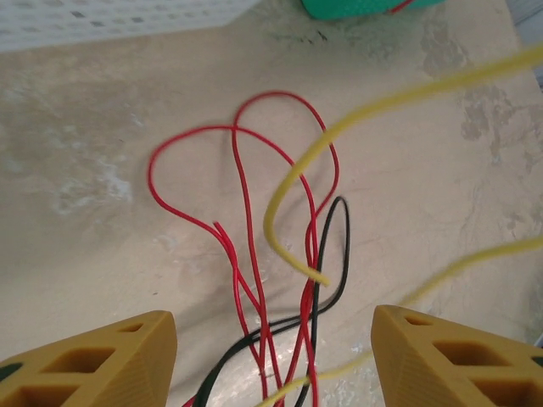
Do I correct left or right to get aligned with the white basket at pixel (30, 23)?
Relative to the gripper, the white basket at pixel (30, 23) is on the left.
How far back from the lens is the white basket at pixel (30, 23)? In inches, please.
The white basket at pixel (30, 23) has a depth from the camera of 6.7 inches.
